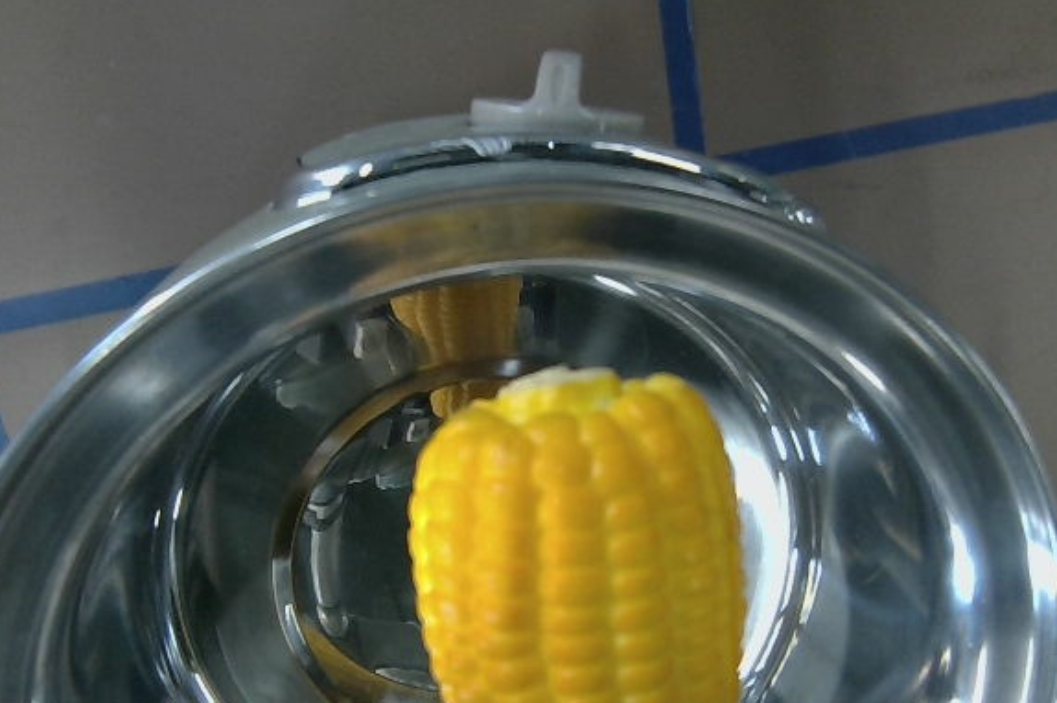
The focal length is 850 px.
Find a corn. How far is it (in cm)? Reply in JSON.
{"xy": [577, 558], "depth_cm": 11.1}
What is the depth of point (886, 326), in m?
0.164
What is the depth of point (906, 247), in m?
0.302
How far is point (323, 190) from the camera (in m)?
0.156
